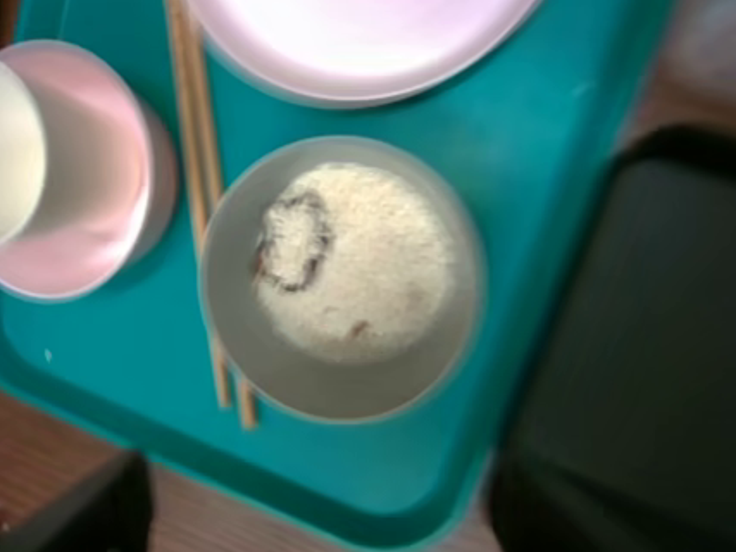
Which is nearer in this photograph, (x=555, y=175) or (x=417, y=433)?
(x=555, y=175)

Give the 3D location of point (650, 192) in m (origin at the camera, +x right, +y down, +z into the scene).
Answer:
(0.123, -0.037, 0.254)

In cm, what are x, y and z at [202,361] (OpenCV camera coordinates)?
(-9.0, 4.7, 29.9)

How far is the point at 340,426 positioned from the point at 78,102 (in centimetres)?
19.8

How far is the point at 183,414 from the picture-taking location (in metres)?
0.304

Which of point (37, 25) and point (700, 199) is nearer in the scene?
point (700, 199)

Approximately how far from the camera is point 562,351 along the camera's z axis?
0.268 metres

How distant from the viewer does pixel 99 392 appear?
1.016 ft

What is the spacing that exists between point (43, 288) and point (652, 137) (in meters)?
0.287

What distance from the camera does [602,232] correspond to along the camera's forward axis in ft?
0.849

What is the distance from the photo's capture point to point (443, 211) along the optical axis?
0.839 ft

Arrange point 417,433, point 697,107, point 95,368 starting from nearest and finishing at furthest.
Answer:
point 697,107, point 417,433, point 95,368

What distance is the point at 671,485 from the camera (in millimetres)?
267

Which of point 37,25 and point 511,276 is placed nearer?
point 511,276

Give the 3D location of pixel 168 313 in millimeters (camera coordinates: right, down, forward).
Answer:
(-110, 20, 299)

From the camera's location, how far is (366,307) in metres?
0.272

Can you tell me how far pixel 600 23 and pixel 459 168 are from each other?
8.5 cm

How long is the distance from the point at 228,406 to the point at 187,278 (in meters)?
0.073

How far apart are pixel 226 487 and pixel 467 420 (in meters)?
0.132

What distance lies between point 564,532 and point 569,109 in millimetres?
223

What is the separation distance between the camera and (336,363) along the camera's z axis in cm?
27.3

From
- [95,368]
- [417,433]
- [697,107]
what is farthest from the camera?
[95,368]

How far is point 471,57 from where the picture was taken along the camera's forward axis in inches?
9.60
